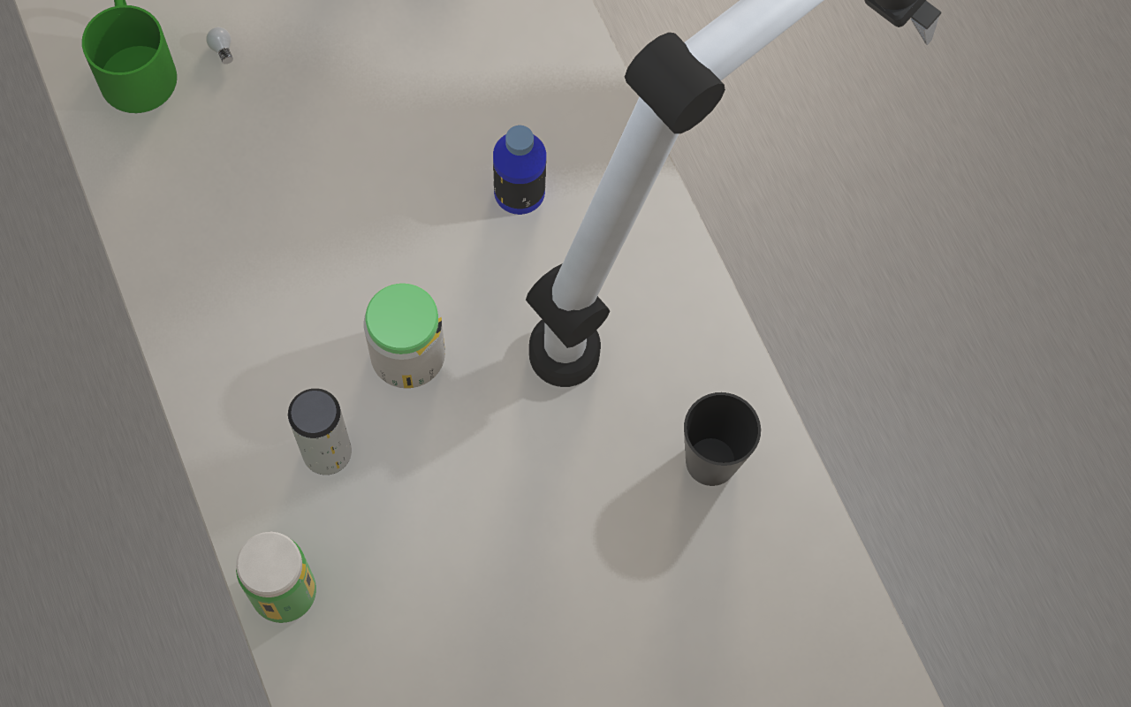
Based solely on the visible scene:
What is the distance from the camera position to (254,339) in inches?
75.80

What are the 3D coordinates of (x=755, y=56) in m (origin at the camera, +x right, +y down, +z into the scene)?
(0.338, -0.530, 3.119)

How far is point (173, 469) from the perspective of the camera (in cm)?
281.6

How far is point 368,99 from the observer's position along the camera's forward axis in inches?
80.19

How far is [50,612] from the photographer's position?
8.949 feet

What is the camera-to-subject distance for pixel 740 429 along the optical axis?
184.2 centimetres

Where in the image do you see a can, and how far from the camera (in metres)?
(320, 431), 1.749 metres

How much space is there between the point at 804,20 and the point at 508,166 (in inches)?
55.13

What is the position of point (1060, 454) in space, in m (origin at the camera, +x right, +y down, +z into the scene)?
(0.811, 0.166, 2.864)

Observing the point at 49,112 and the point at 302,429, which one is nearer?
the point at 302,429

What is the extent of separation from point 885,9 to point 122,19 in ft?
2.83

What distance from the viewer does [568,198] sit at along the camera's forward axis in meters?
2.00

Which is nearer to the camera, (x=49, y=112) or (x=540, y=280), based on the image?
(x=540, y=280)

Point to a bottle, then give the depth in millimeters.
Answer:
(519, 171), 1898 millimeters

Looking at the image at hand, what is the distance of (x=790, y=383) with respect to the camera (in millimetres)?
2896

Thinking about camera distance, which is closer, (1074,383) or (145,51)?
(145,51)

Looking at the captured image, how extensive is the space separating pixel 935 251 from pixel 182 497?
4.341ft

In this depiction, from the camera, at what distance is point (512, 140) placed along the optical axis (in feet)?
6.16

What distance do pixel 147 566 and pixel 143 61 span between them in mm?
999
